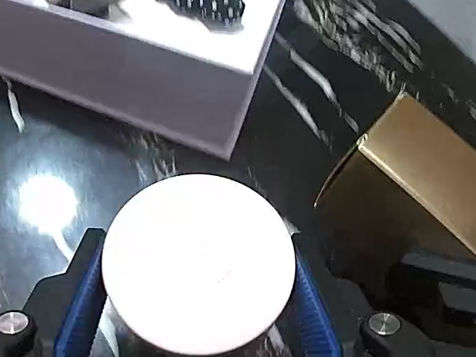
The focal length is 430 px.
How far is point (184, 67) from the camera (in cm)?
18.8
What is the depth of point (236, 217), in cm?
11.3
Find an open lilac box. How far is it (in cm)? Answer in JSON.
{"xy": [83, 69], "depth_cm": 21.0}
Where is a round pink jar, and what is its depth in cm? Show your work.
Position in the image: (198, 264)
Edge pixels: (102, 265), (296, 265)
Size in pixels = 296 - 102 = 194 px
Actual size: about 4.9 cm
Depth = focal length * actual size / size in pixels = 430 * 4.9 / 194 = 10.9 cm
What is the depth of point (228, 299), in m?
0.099
